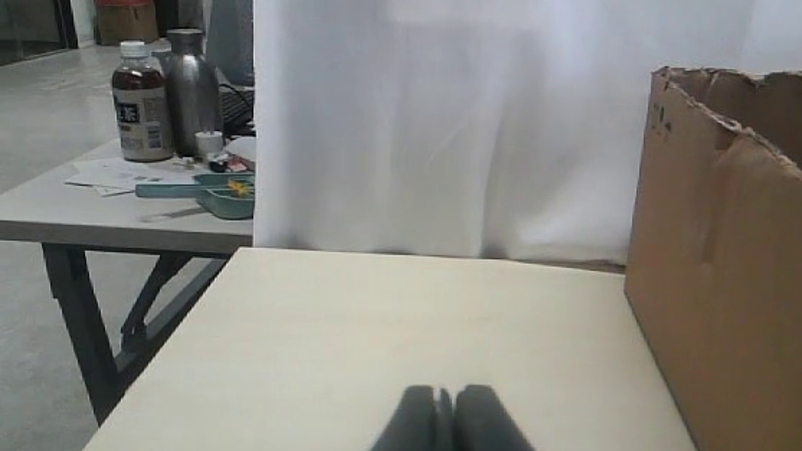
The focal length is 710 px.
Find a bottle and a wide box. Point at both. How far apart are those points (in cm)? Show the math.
Bottle: pixel (143, 101), depth ~ 98.7 cm
Wide box: pixel (778, 343), depth ~ 35.5 cm
Difference in the image plane ~ 65.6 cm
Depth difference = 98.7 - 35.5 = 63.2 cm
Distance = sqrt(difference in the image plane**2 + depth difference**2) = sqrt(65.6**2 + 63.2**2) = 91.1 cm
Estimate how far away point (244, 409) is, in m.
0.489
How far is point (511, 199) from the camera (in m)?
0.702
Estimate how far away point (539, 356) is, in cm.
56.1
